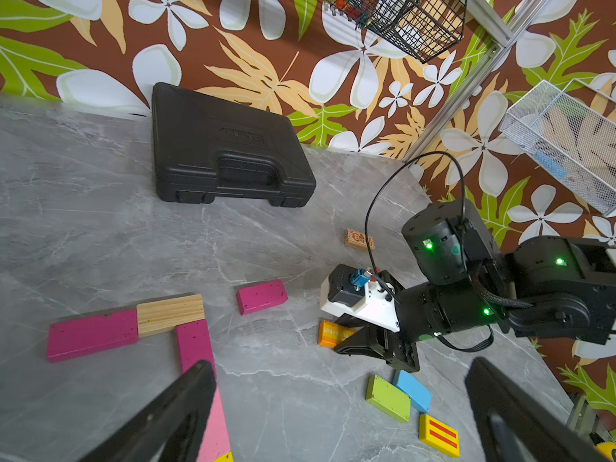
<question>gripper aperture needed for the pink block at 93,334 (inches)?</question>
<answer>1.2 inches</answer>
<question>Measure the width of the plain wood block at 162,315 from the image. Use inches.</question>
<answer>1.2 inches</answer>
<question>What is the depth value of the plain wood block at 162,315 (inches)?</question>
<answer>10.6 inches</answer>
